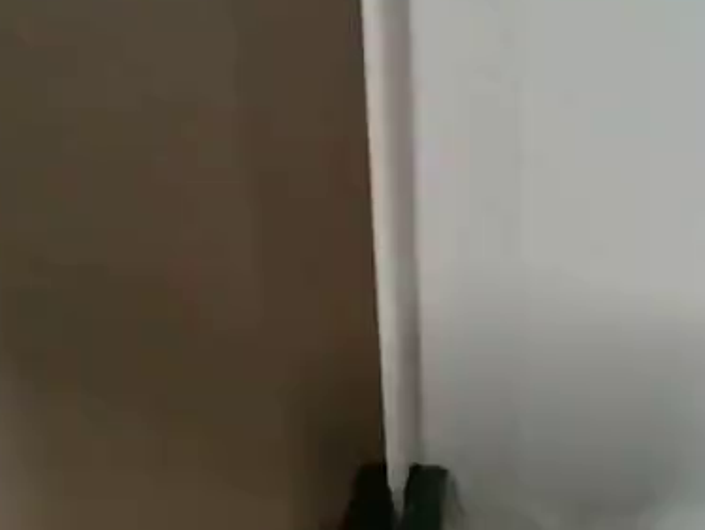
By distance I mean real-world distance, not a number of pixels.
Operator: Measure the straight-line distance from the point at (398, 80) to the point at (66, 510).
Robot: 12.7 cm
Operator: Is the point at (598, 331) in excess of 20 cm from the lens? Reply YES or NO.
Robot: NO
Operator: I'd like the distance from the camera to the point at (398, 80).
Robot: 13.7 cm
Operator: Under 7 cm from the camera, the point at (585, 223)? Reply YES or NO.
Robot: NO
Operator: Is the point at (163, 513) farther from the camera than the point at (553, 383)? Reply YES or NO.
Robot: YES
